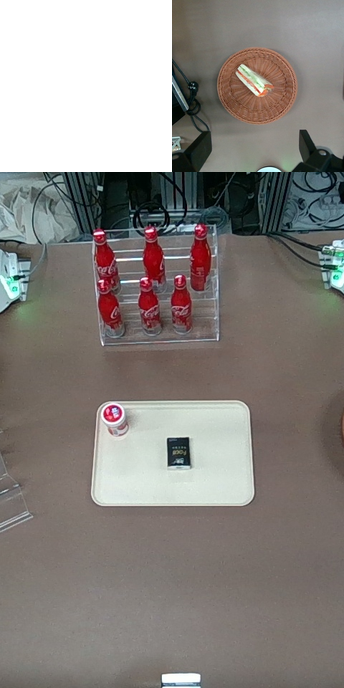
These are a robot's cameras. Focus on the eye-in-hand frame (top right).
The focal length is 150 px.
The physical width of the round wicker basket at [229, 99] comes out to 29.6 centimeters.
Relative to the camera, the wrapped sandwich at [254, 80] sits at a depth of 51.1 centimeters.
